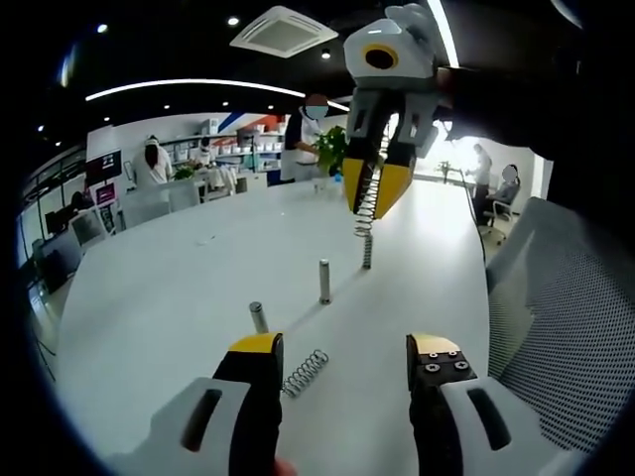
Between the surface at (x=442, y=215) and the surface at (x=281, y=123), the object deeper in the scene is the surface at (x=281, y=123).
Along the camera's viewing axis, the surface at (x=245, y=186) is 2.58 m out.
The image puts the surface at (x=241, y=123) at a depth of 3.77 m.
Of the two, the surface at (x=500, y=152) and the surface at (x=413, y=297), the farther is the surface at (x=500, y=152).
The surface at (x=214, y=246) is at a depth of 0.43 m.
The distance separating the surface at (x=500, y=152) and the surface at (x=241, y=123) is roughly 5.38 m.
